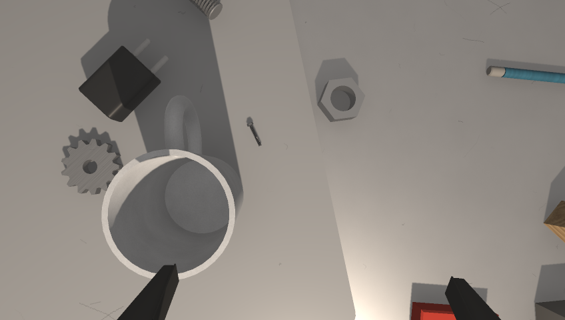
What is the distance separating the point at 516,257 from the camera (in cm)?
30.5

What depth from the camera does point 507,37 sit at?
1.011 feet

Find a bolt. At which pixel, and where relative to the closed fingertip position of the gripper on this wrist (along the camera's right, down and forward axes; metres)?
[254, 133], offset (-0.035, -0.070, 0.145)

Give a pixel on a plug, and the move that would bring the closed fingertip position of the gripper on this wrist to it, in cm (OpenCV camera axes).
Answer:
(122,83), offset (-13.1, -10.5, 11.7)

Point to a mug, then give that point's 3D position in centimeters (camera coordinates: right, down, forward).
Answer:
(172,203), at (-8.8, 3.5, 27.8)

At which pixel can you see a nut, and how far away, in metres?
(351,93), 0.286 metres

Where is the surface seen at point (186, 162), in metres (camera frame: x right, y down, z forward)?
(-0.077, 0.002, 0.274)

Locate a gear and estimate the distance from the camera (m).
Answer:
(82,162), 0.269 m

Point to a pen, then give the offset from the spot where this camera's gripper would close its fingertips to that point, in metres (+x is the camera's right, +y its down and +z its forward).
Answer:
(526, 74), offset (0.200, -0.123, 0.160)

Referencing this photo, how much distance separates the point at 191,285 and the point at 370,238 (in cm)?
15.4

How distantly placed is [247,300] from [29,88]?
0.804 feet

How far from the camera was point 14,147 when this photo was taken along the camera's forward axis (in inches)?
10.79

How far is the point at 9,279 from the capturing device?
0.272 metres

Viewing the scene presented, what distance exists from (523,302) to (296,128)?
0.828 feet

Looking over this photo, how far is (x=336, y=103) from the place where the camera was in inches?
11.64

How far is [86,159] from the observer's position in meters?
0.269

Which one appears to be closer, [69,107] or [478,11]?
[69,107]

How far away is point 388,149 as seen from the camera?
0.978ft

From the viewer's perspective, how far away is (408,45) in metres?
0.301

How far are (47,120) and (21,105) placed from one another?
23 millimetres

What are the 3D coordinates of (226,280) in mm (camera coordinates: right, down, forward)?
(-46, 99, 284)
